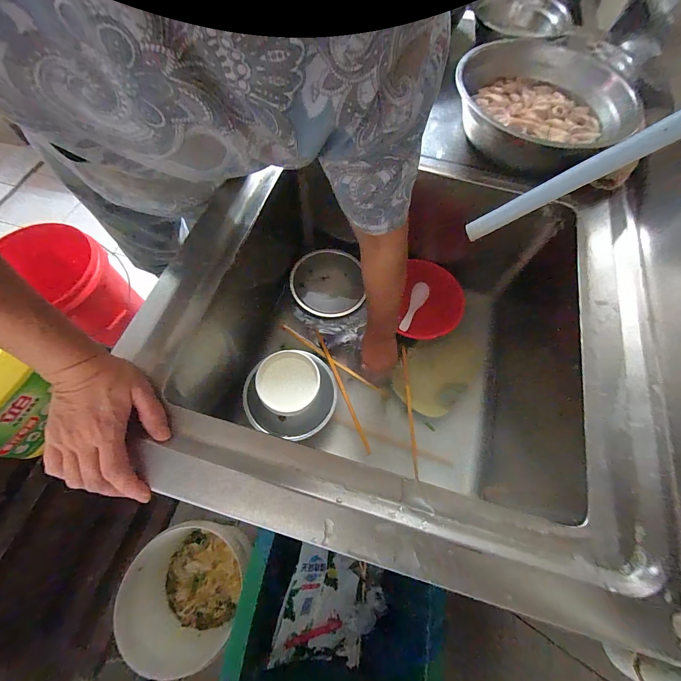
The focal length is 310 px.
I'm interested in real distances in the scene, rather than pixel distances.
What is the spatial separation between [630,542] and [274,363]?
503 millimetres

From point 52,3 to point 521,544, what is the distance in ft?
1.622

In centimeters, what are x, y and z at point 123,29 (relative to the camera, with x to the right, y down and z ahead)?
(-11.3, -16.3, 16.4)

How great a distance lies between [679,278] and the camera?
0.377 m

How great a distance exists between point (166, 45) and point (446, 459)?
63.8 cm

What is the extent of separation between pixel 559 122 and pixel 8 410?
3.499ft

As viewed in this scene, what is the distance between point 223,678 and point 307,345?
547 millimetres

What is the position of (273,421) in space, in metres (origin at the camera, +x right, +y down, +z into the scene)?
(-0.119, 0.144, 0.558)

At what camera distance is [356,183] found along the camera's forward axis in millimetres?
306

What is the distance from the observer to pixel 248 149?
242 millimetres

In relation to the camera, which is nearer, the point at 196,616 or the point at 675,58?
the point at 675,58

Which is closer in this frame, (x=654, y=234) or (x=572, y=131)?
(x=654, y=234)

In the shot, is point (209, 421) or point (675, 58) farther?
point (675, 58)

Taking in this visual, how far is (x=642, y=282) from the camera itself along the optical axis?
421 mm

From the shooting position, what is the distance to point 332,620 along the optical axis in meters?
0.637

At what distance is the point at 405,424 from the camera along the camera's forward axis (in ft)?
1.926

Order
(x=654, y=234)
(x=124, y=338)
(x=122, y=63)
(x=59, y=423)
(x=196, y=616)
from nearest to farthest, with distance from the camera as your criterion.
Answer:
1. (x=122, y=63)
2. (x=59, y=423)
3. (x=124, y=338)
4. (x=654, y=234)
5. (x=196, y=616)

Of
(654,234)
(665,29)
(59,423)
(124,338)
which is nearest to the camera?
(59,423)

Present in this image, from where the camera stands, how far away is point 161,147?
9.12 inches

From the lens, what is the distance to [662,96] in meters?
0.520

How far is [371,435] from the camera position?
0.597 meters

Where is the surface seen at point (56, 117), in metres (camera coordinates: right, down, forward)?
(-0.190, -0.149, 0.211)

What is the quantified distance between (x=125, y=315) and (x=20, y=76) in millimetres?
1006
